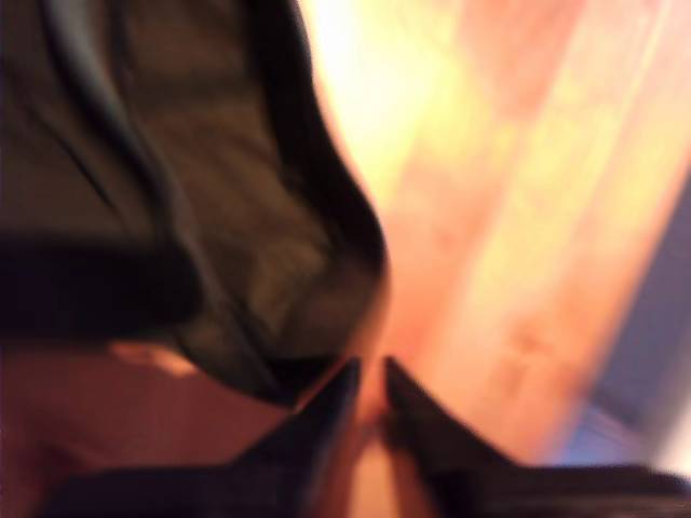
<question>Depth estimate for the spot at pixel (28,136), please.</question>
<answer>around 135 mm</answer>
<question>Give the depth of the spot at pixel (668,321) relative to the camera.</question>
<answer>around 247 mm</answer>
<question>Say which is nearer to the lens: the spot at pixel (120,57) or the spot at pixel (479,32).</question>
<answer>the spot at pixel (120,57)</answer>
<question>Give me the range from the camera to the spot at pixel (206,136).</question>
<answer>around 151 mm</answer>
